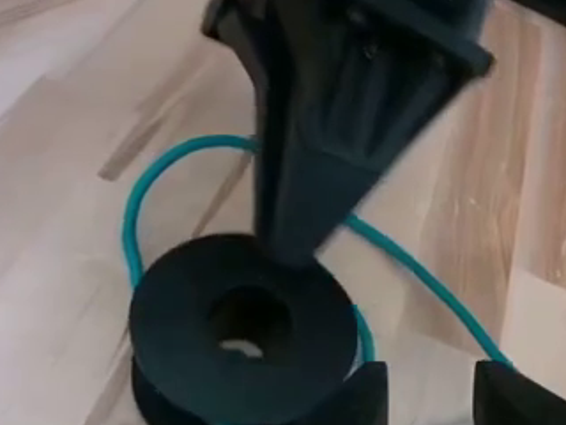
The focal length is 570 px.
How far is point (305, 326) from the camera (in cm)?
17.8
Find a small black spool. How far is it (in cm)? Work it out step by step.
Location: (241, 319)
Endpoints: (142, 414), (316, 264)
Apparent span = √((316 - 142)² + (414 - 264)²) = 230 px
Physical span ≈ 7.2 cm
Distance from the camera = focal length · physical span / apparent span = 570 · 7.2 / 230 = 17.8 cm
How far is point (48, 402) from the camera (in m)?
0.176
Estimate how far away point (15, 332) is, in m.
0.183
